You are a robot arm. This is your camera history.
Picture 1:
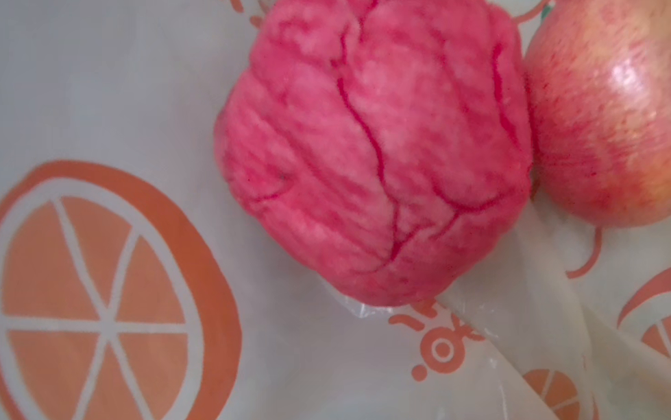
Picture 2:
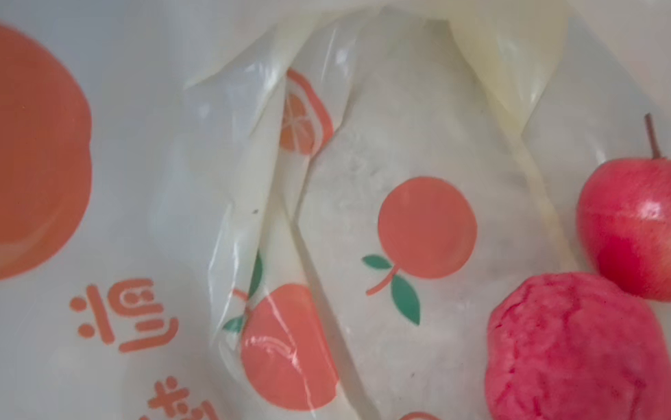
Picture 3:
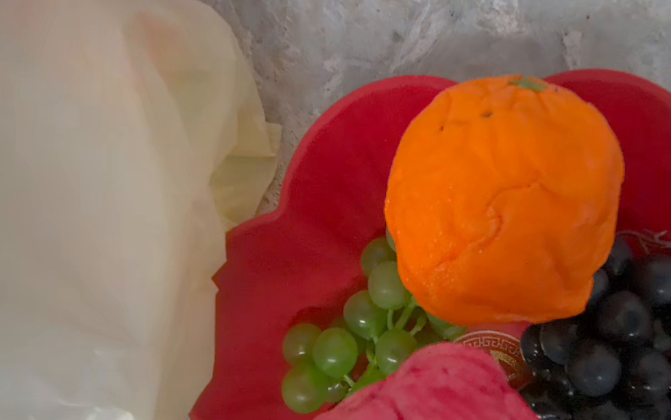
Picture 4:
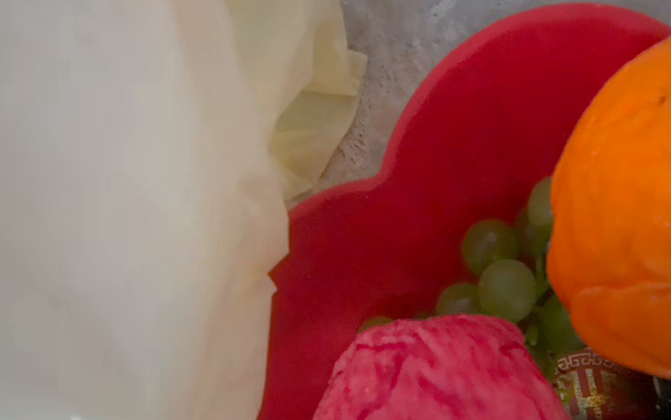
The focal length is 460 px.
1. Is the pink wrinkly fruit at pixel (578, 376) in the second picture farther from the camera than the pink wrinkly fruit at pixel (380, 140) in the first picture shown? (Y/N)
Y
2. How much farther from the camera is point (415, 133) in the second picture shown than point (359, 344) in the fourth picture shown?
11.7cm
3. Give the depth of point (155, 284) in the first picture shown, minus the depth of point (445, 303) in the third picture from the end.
-5.0cm
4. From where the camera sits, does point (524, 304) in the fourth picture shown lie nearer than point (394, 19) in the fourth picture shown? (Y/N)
Y
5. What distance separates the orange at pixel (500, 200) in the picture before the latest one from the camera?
about 11.2cm
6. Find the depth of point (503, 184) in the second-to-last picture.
about 11.2cm
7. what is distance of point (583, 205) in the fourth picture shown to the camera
about 8.5cm
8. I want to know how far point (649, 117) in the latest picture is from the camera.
about 7.7cm
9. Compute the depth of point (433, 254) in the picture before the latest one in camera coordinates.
about 12.6cm
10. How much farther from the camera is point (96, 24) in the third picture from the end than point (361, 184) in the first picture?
13.7cm
